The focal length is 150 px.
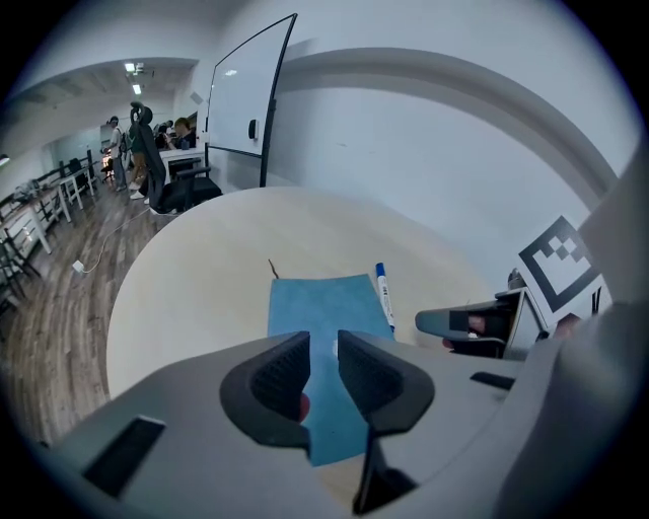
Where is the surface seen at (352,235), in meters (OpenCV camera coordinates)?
(0.076, -0.056, 0.400)

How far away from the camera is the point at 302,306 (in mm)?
195

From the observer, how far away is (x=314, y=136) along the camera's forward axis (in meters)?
0.87

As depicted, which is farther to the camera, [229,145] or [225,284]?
[229,145]

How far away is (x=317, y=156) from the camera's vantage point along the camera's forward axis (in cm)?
92.0

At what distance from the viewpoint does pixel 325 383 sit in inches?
4.98

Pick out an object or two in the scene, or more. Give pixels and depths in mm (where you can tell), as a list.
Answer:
- notebook (325, 304): 204 mm
- whiteboard (243, 101)

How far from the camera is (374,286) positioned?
0.865 ft

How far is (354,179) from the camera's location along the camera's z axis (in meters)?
0.84

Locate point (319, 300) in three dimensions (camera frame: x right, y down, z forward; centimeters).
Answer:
(-0.5, 6.2, 20.8)

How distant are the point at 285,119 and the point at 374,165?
84.2 centimetres

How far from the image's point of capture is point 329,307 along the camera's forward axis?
7.91 inches

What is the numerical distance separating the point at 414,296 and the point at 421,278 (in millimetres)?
78

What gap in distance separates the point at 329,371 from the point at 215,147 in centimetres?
185.8

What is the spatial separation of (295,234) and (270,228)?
2.41 inches

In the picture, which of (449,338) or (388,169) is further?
(388,169)

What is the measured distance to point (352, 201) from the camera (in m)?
0.70

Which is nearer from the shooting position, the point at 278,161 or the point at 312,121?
the point at 312,121
